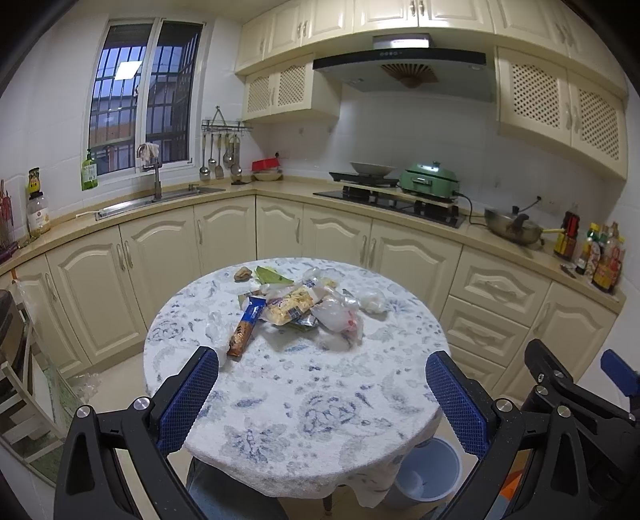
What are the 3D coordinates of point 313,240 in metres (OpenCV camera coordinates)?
(-0.035, -0.213, 1.328)

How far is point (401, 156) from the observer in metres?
1.37

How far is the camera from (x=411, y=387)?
0.34 metres

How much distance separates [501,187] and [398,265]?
2.639 ft

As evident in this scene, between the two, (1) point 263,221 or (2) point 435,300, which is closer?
(2) point 435,300

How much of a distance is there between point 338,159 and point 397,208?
836 mm

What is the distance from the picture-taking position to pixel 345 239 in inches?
47.08

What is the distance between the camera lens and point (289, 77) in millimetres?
1314

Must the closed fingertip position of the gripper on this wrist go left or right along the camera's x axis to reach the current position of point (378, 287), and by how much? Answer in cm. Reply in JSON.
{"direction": "right", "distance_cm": 14.5}

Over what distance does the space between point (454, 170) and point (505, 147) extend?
36.5 centimetres

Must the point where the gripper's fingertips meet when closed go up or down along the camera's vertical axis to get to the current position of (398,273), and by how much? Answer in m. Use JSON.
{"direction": "up", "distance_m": 0.064}

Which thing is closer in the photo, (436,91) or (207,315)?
(207,315)

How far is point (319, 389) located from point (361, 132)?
165.7cm

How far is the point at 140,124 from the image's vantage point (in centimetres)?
122.2

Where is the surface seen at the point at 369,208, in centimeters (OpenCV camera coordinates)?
(22.0, -31.9, 106.0)

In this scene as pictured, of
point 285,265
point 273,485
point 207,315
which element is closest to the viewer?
point 273,485

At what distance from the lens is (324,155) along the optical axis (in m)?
1.73

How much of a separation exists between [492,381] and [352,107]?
1.86 metres

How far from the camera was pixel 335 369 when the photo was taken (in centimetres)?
36.8

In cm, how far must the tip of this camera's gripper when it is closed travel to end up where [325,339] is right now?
31.3

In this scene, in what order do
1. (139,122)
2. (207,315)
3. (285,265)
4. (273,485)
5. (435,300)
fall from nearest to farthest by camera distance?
(273,485) → (207,315) → (285,265) → (435,300) → (139,122)

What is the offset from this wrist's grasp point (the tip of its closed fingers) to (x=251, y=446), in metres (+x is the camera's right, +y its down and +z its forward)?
(-0.073, 0.143, 0.083)

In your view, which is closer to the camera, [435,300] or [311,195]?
[435,300]

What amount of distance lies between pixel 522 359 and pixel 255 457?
1.12 metres

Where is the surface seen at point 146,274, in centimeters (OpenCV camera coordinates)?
(-91.0, -2.8, 107.2)

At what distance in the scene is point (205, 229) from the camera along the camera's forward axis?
1.28 metres

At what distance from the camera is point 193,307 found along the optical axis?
1.619 feet
